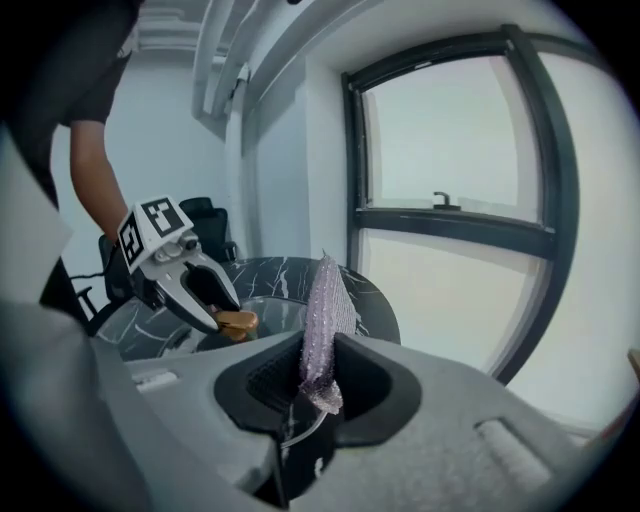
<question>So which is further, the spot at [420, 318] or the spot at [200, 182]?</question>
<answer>the spot at [200, 182]</answer>
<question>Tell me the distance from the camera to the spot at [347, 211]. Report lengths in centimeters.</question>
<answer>79 cm</answer>
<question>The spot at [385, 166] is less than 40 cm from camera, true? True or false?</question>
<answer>false</answer>
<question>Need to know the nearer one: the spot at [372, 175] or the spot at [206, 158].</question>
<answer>the spot at [372, 175]</answer>
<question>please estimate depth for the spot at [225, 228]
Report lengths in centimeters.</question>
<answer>120 cm</answer>
